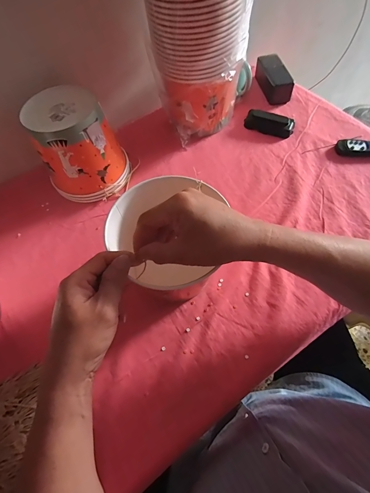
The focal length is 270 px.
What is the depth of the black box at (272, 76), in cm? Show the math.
Edge pixels: (260, 55), (286, 103)
Actual span ~ 13.1 cm
Apparent span = sqrt((286 - 260)**2 + (103 - 55)**2) = 55 px
Distance from the camera = focal length * actual span / apparent span = 270 * 13.1 / 55 = 64.3 cm
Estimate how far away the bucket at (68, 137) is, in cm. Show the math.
Edge pixels: (48, 88), (105, 198)
Actual span ~ 23.4 cm
Apparent span = sqrt((105 - 48)**2 + (198 - 88)**2) = 124 px
Distance from the camera = focal length * actual span / apparent span = 270 * 23.4 / 124 = 51.0 cm
